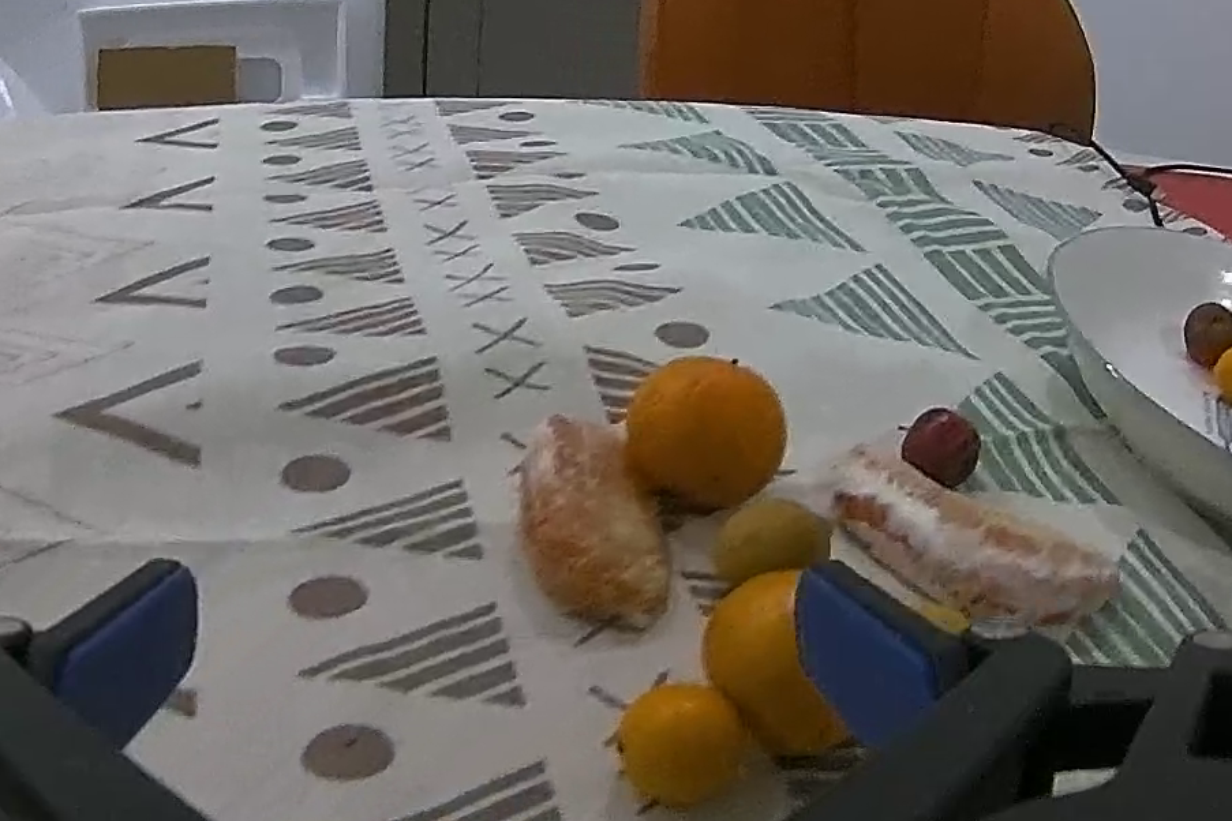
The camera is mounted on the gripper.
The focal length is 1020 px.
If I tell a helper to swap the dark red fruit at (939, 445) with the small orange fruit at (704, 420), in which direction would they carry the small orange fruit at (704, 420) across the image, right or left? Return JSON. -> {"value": "right"}
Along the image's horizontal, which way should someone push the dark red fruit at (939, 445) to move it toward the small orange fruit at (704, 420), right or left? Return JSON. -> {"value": "left"}
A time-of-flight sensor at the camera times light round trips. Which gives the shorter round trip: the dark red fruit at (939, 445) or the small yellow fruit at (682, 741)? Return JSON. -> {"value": "the small yellow fruit"}
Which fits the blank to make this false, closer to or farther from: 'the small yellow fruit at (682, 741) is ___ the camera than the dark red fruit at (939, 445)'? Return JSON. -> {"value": "farther from"}
